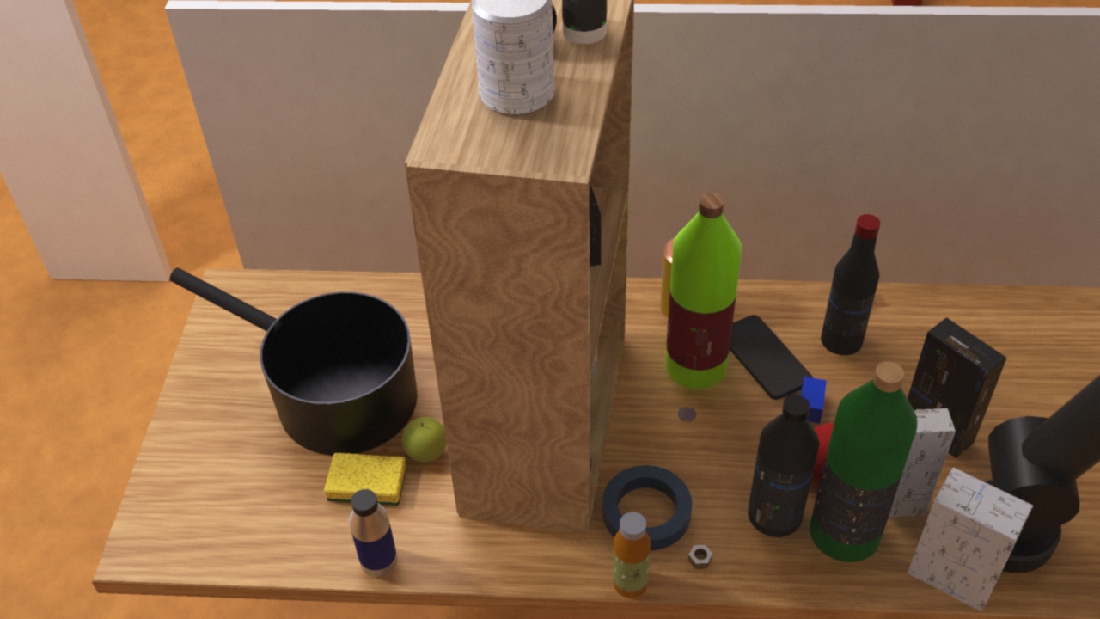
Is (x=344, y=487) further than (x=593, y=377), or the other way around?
(x=593, y=377)

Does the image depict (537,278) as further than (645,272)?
No

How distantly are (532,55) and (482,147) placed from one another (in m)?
0.097

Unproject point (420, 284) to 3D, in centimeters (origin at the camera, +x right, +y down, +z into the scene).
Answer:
(-19.8, -3.9, 181.1)

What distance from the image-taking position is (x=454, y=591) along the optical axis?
1.446 metres

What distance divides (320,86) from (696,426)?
0.753 m

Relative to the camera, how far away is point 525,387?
1303 mm

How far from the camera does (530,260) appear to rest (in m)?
1.157

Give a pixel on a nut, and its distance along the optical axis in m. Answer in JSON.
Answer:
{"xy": [699, 551], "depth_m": 1.467}

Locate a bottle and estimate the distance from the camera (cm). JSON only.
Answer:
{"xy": [702, 297], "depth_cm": 152.0}

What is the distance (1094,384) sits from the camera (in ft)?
4.184

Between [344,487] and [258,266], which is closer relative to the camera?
[344,487]

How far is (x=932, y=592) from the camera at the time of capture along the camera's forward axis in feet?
4.681

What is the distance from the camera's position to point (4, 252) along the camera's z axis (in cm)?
277.3

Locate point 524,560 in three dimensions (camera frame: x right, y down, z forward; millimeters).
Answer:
(-32, 313, 1472)

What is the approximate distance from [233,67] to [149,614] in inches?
39.42

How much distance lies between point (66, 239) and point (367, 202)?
1.016 metres

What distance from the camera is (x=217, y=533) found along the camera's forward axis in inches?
59.54

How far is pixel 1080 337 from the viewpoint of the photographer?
170.0cm
